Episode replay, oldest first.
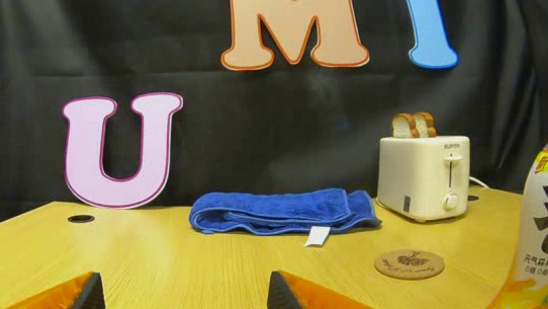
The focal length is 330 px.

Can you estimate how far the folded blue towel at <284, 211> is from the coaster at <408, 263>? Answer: 26.6 cm
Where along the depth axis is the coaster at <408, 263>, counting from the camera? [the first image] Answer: 35.0 cm
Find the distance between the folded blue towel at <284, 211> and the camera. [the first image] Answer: 56.7 cm
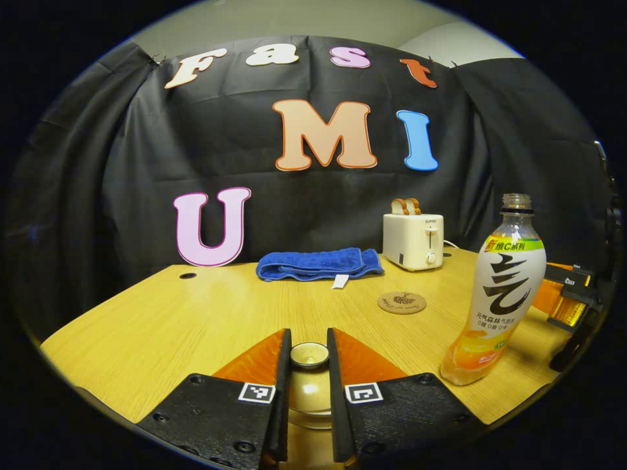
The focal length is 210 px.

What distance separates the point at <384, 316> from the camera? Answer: 28.8 cm
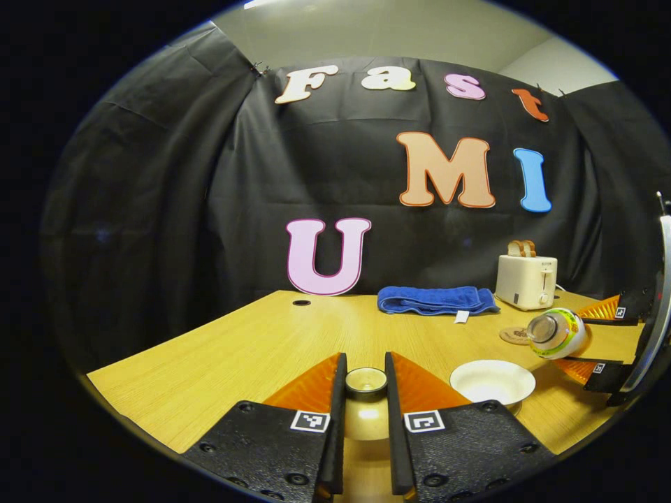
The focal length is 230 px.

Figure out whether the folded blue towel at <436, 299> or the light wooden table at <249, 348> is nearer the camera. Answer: the light wooden table
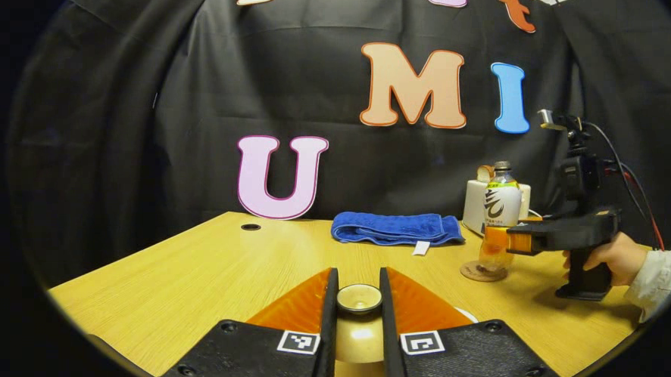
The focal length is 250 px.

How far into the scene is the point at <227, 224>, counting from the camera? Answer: 60.6 cm
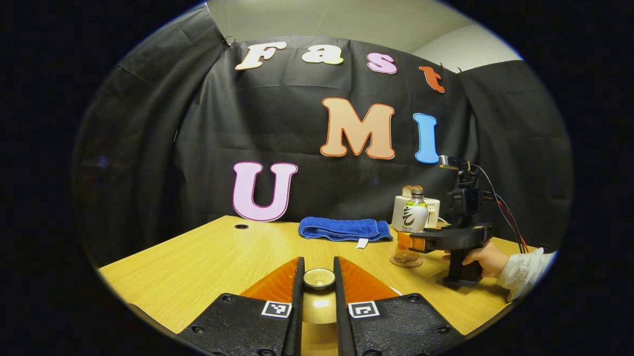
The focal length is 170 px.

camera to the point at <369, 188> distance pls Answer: 74.3 cm
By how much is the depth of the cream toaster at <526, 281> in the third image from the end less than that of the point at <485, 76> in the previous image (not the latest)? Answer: 23.6 cm
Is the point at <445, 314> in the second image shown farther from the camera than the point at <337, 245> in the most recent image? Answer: no
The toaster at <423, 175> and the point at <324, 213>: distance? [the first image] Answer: 19.0 cm
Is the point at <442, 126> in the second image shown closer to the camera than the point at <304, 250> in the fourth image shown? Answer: no
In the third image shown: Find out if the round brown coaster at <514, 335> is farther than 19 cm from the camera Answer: yes
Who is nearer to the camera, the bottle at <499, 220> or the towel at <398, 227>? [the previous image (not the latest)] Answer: the bottle
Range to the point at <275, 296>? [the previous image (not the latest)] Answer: 29.6 cm
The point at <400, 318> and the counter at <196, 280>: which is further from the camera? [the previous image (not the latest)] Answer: the counter at <196, 280>
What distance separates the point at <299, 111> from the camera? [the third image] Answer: 78.2 cm
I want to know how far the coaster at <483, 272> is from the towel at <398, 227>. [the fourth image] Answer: 27.3 cm
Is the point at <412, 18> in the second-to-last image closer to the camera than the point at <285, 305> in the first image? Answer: no
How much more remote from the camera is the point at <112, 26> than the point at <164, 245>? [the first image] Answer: 21.9 cm
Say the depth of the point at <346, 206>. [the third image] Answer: 74.6 cm
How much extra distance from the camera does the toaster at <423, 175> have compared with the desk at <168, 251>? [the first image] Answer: 11.1 cm
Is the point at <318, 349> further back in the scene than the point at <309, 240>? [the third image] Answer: no
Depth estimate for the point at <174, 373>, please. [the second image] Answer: 13.8 cm
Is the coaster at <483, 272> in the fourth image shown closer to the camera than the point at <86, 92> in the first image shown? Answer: yes
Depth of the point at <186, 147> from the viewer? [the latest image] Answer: 58.1 cm
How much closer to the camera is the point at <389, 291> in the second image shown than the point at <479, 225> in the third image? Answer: 26.0 cm
